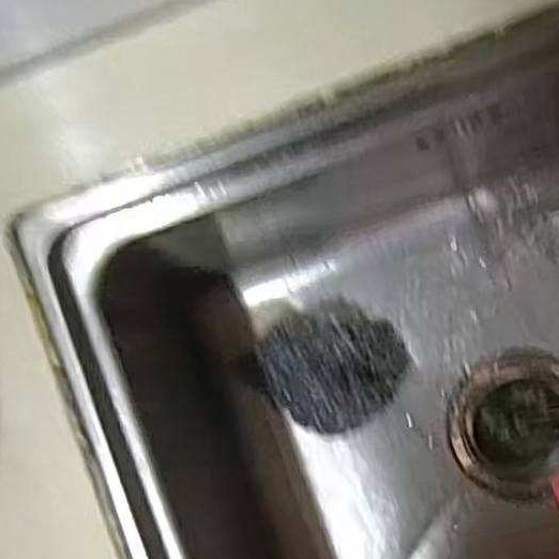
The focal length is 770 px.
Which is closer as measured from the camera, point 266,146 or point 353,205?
point 266,146

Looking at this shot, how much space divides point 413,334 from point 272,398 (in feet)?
0.382

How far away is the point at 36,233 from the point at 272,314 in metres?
0.211

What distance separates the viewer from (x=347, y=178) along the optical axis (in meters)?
0.572

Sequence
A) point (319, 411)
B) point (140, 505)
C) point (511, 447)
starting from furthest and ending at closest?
1. point (511, 447)
2. point (319, 411)
3. point (140, 505)

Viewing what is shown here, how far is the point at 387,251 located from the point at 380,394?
4.35 inches

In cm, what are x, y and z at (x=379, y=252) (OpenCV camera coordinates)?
(7.5, -1.9, 57.6)

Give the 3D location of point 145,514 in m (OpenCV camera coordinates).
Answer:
(-0.069, 0.121, 0.389)

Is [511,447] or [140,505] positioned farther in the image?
[511,447]

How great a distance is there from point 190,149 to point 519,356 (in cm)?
30.7

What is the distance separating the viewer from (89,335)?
0.404 m

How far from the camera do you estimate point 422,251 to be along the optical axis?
573 millimetres

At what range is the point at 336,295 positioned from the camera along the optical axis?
57.6 centimetres

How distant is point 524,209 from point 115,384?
32.8 centimetres

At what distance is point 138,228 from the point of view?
406 mm

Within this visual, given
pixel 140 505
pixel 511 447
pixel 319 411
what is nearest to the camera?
pixel 140 505

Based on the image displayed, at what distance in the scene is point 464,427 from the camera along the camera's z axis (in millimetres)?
566

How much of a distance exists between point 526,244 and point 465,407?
0.425 ft

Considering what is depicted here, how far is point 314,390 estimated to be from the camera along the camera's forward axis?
0.538 metres

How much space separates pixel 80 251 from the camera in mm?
402

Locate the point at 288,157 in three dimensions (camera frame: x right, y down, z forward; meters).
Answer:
(0.005, -0.061, 0.406)

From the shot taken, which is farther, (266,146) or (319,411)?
(319,411)

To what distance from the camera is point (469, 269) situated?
0.569 m
